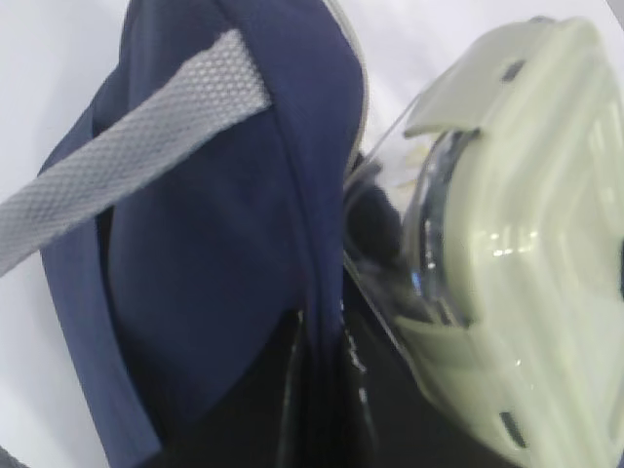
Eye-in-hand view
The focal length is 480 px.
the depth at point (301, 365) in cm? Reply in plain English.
It's about 9 cm away.
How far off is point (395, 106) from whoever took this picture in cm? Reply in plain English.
Around 44 cm.
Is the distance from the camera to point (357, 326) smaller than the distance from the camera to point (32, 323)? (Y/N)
Y.
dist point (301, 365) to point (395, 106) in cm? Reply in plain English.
approx 38 cm
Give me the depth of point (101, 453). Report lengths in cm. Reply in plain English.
About 24 cm from the camera.
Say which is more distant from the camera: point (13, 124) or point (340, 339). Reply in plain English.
Point (13, 124), I'd say.
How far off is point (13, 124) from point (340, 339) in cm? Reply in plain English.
The distance is about 26 cm.
